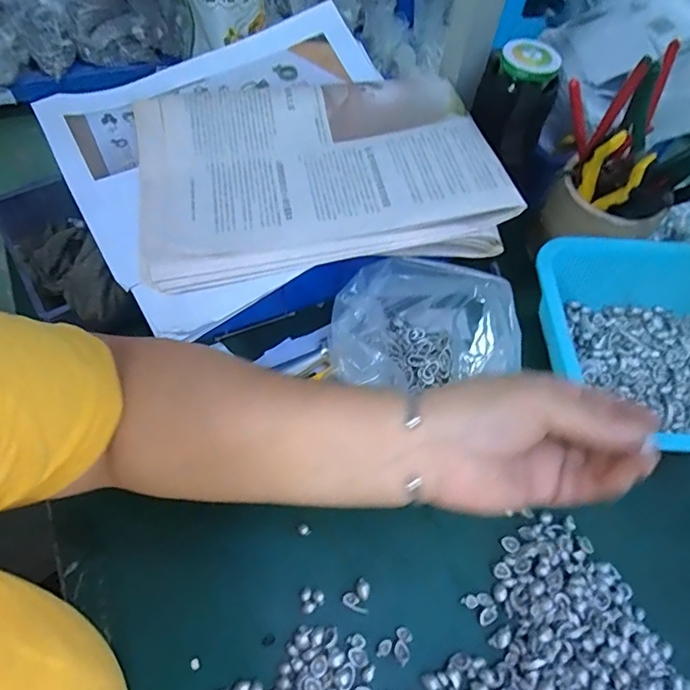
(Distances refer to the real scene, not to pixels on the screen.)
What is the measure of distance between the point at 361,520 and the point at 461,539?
0.074m

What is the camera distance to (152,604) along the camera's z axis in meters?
0.339

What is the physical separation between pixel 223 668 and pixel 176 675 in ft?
0.094

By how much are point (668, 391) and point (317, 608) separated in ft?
1.143

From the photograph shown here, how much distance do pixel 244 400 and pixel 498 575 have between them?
0.229 metres

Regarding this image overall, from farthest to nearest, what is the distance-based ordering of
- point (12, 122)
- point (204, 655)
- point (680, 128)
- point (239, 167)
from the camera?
point (12, 122) → point (680, 128) → point (239, 167) → point (204, 655)

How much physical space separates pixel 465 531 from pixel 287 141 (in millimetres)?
343

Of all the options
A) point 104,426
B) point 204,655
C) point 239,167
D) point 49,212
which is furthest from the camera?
point 49,212

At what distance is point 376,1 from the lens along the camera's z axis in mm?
1701

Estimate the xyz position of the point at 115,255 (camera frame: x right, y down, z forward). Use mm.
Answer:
(-172, -67, 384)

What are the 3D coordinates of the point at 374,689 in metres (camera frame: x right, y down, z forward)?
(0.018, 0.216, 0.320)

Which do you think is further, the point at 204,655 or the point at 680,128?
the point at 680,128

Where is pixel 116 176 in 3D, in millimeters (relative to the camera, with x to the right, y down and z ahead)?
(-187, -139, 420)

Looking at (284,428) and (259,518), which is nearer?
(284,428)

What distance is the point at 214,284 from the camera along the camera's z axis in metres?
0.361

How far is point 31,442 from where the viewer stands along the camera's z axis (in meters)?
0.214

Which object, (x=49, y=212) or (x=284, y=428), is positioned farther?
(x=49, y=212)

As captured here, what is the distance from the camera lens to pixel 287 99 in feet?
1.472

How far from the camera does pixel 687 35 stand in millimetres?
458

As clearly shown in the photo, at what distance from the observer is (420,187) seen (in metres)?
0.393

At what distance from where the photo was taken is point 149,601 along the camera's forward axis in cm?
33.9

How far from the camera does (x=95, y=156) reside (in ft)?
1.393

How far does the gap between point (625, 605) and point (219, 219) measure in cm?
40.2
